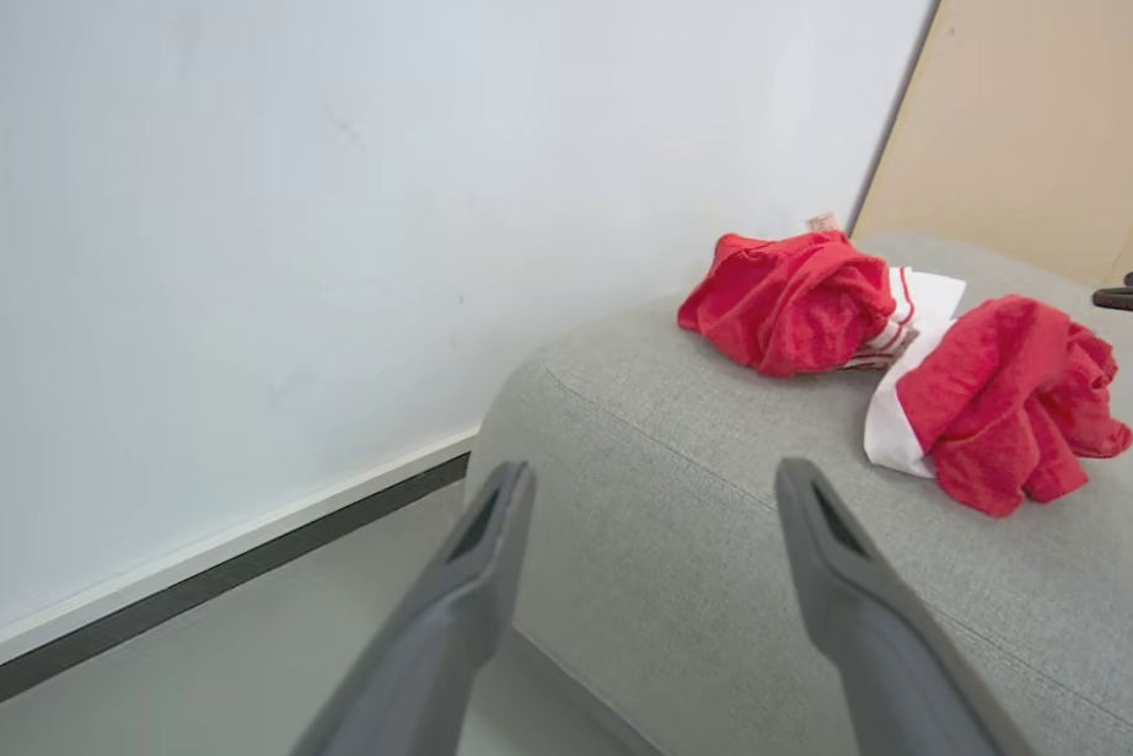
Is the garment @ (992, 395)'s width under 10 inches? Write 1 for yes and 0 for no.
1
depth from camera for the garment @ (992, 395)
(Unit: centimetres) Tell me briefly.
The depth of the garment @ (992, 395) is 35.3 centimetres.
